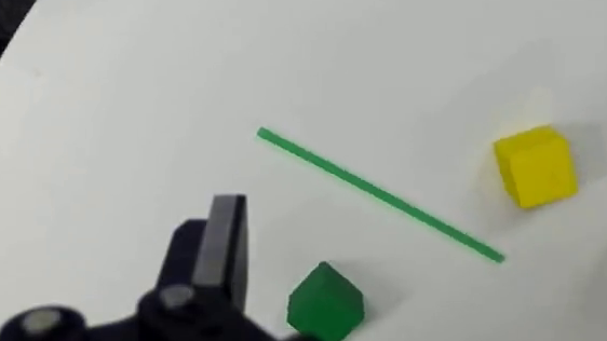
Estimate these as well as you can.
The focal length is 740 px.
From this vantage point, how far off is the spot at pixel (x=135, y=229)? 674 millimetres
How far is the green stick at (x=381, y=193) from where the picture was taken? 661 millimetres
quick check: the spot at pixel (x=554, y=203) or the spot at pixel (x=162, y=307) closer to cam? the spot at pixel (x=162, y=307)
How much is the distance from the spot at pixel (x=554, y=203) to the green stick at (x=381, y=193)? 154 millimetres
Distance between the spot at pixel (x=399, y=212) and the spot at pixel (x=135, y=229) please 239 millimetres
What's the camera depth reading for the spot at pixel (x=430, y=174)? 656 millimetres
